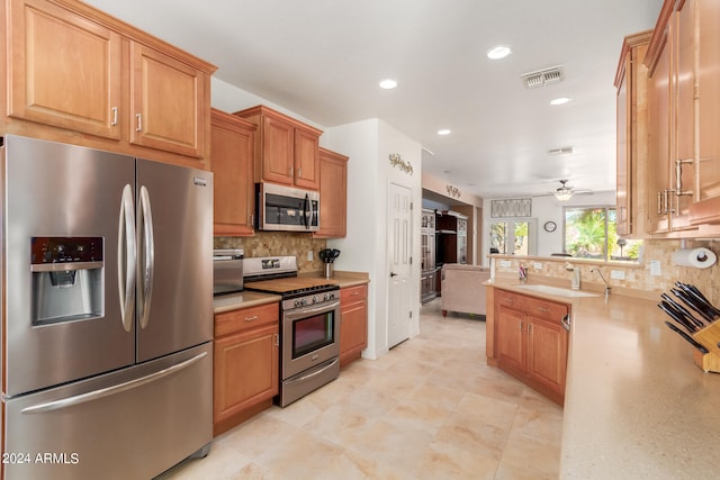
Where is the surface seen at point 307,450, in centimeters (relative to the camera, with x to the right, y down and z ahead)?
(-34, 137, 218)

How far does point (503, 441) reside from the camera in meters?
2.28

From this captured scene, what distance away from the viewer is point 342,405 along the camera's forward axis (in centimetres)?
277

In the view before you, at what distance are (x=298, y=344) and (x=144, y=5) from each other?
101 inches

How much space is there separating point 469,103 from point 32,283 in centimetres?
356

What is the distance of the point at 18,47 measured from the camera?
1439mm

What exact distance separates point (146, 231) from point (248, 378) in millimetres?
1283

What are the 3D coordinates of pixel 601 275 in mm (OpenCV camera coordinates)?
(2151, 321, 2990)

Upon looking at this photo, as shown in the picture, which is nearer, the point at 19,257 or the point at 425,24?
the point at 19,257

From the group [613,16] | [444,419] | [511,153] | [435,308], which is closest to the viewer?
[613,16]

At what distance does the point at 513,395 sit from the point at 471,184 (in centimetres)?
616

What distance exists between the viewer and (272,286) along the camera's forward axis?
9.81ft

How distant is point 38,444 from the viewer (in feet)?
4.71

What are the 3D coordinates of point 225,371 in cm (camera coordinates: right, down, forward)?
(-92, 90, 229)

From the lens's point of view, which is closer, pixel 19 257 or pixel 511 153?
pixel 19 257

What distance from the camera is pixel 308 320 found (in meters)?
2.94

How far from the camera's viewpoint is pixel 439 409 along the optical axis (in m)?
2.71

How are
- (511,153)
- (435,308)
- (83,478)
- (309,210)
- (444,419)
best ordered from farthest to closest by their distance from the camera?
(435,308) → (511,153) → (309,210) → (444,419) → (83,478)

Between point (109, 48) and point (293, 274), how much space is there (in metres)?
2.38

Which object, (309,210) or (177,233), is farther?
(309,210)

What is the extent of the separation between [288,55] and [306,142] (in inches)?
36.5

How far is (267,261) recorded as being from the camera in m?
3.31

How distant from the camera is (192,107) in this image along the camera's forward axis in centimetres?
213
